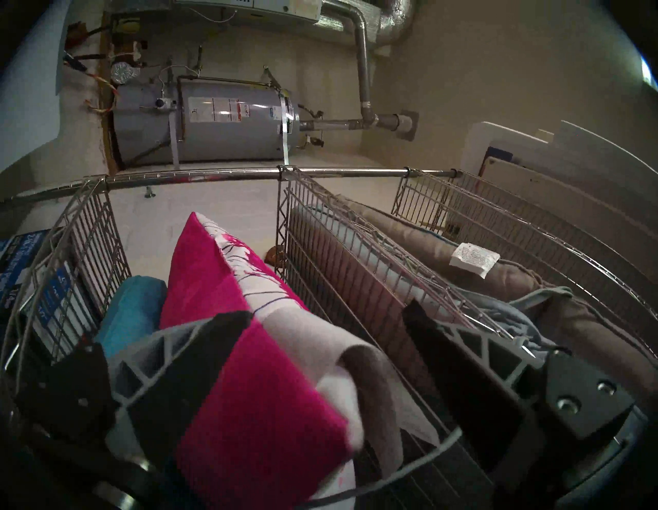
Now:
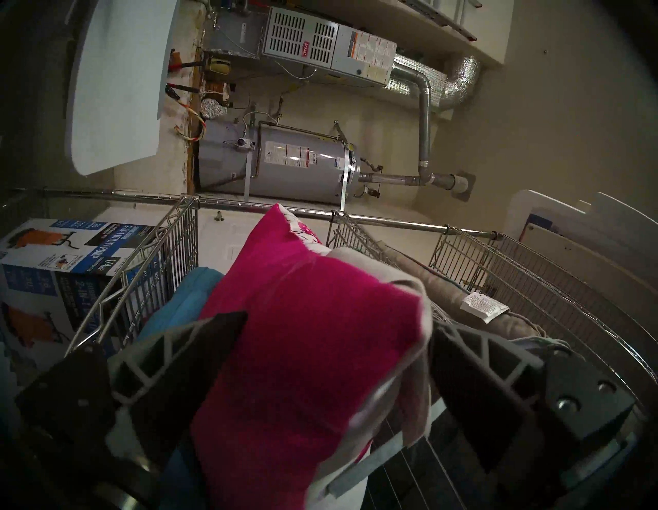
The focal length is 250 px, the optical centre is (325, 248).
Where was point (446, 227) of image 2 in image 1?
[407, 170]
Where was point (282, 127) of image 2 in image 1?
[205, 80]
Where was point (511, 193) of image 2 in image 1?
[456, 128]
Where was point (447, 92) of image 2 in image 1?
[383, 26]
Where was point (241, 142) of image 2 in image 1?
[159, 103]
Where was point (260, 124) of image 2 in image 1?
[179, 79]
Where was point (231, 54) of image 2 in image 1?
[140, 11]
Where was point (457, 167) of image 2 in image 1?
[399, 106]
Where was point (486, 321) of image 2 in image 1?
[483, 276]
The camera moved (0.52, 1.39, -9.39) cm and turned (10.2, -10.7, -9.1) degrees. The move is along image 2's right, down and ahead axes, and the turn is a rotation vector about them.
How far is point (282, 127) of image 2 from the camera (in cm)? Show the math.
In image 1: (205, 80)
Lens distortion: too large to triangulate
Estimated depth ≈ 216.6 cm
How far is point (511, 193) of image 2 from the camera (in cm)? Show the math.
In image 1: (456, 128)
Lens distortion: too large to triangulate
Estimated depth ≈ 196.5 cm
